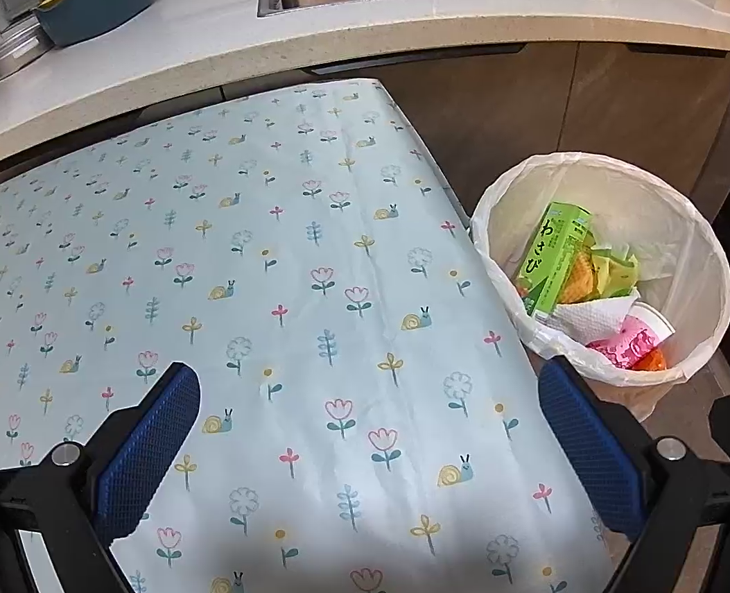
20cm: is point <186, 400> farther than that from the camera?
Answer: no
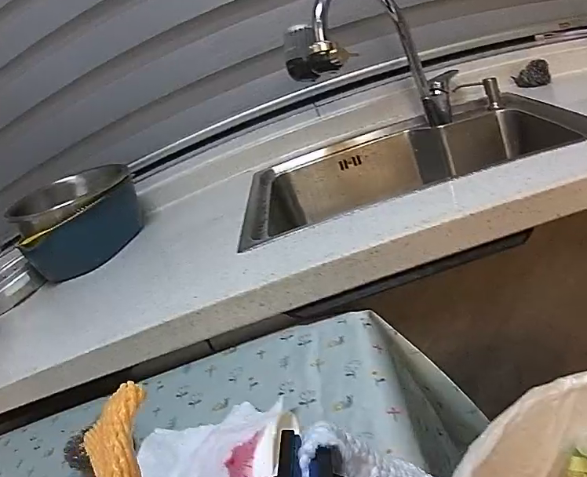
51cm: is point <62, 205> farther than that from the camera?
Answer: yes
